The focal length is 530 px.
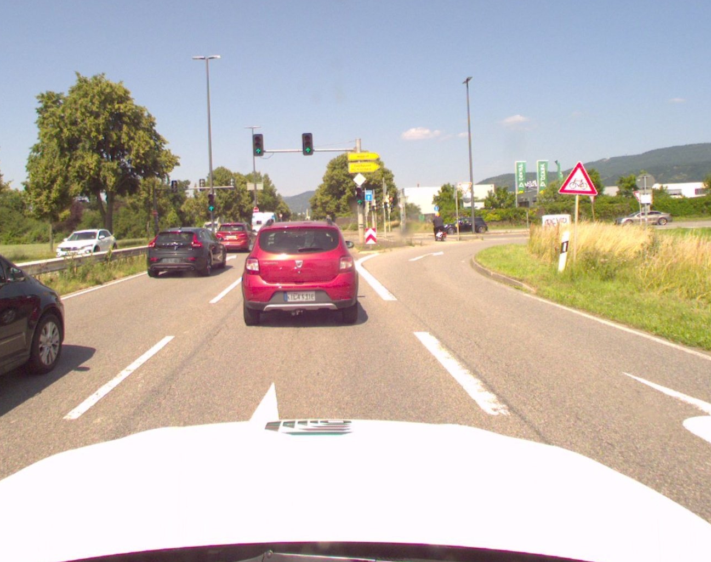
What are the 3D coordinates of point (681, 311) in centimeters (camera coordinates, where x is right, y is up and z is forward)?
(464, -39, 837)

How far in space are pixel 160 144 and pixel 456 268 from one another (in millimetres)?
45110

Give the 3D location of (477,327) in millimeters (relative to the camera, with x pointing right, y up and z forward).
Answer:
(1638, -601, 7748)

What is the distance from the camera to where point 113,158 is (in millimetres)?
50850

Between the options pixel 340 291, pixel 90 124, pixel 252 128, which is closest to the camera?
pixel 340 291

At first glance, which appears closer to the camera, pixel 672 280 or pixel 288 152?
pixel 672 280

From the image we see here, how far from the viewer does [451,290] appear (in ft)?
37.8

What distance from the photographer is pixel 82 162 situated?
45.6 meters

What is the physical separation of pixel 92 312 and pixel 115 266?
7023mm

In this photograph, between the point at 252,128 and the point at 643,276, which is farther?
the point at 252,128

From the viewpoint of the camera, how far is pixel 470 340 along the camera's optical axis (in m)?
6.94

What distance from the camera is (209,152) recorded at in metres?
32.8

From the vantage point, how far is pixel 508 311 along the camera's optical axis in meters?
8.91

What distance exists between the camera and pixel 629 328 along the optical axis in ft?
25.2

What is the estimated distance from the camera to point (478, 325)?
7.86 meters

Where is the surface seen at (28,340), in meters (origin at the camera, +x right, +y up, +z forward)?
(-3.19, -0.57, 4.95)

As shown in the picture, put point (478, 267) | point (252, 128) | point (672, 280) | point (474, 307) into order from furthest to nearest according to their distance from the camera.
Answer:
point (252, 128) > point (478, 267) > point (672, 280) > point (474, 307)

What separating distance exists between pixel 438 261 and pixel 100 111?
40380 mm

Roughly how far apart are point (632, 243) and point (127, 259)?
50.6 ft

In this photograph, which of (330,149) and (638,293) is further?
(330,149)

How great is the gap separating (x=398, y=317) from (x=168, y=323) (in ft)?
11.6

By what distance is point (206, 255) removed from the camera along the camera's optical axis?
49.4 feet

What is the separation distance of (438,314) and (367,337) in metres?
2.06
